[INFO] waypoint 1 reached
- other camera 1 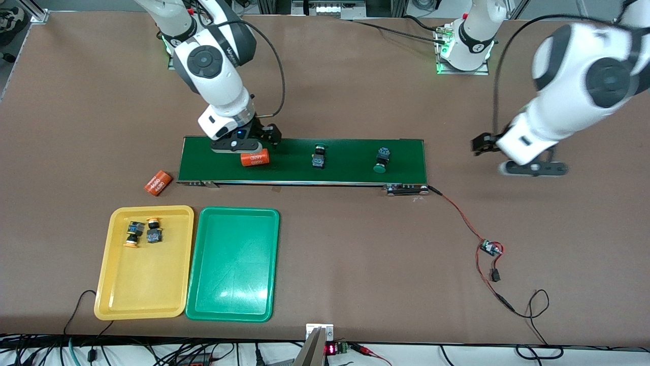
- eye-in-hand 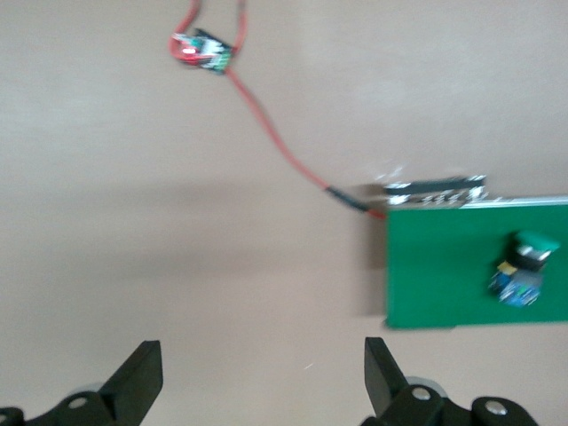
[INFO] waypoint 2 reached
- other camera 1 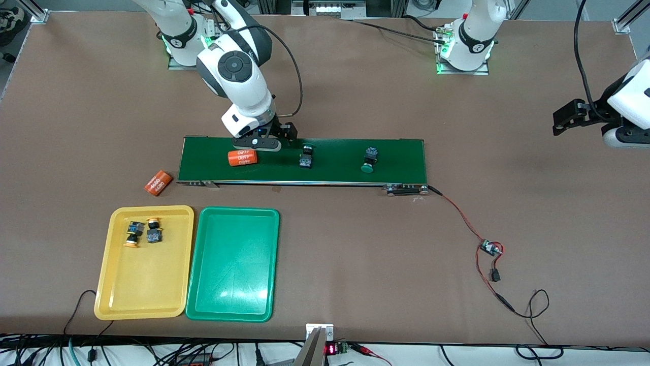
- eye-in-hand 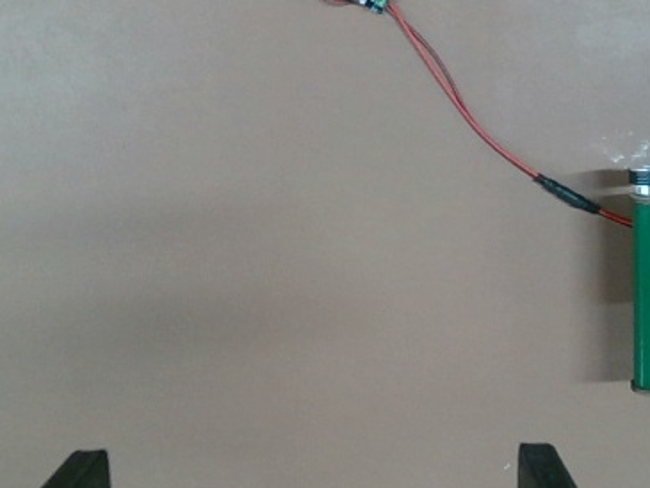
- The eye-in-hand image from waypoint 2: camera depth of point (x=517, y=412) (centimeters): 62.3
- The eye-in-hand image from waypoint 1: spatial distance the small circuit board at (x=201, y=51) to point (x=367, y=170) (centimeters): 24.5
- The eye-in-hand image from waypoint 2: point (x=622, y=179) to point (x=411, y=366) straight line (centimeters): 24.4
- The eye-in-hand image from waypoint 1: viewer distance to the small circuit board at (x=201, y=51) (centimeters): 39.7
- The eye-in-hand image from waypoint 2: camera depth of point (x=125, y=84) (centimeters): 59.3
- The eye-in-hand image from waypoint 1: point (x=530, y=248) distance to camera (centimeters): 37.2
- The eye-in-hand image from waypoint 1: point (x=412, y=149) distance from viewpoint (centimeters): 42.9
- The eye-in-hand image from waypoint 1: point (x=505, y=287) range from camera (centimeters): 39.0
